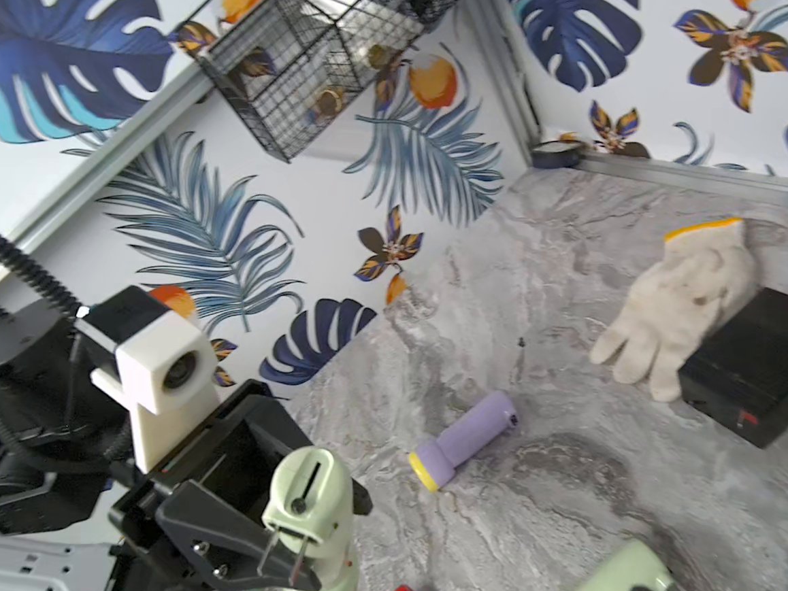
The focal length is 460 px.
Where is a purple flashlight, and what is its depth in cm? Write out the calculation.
Pixel: (440, 453)
Endpoints: (417, 475), (511, 401)
Size in the image = √((511 − 417)² + (475 − 401)²) = 120 px
Actual size ≈ 12.0 cm
Distance from the camera = focal length × actual size ÷ size in the image = 460 × 12.0 ÷ 120 = 46.0 cm
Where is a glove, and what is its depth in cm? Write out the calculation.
Pixel: (695, 289)
Endpoints: (628, 383), (741, 219)
Size in the image = √((741 − 628)² + (383 − 219)²) = 199 px
Actual size ≈ 20.3 cm
Distance from the camera = focal length × actual size ÷ size in the image = 460 × 20.3 ÷ 199 = 46.9 cm
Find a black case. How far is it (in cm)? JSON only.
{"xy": [776, 354], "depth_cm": 34.3}
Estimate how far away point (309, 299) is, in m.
0.76
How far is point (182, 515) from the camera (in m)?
0.21
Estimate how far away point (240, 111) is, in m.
0.57
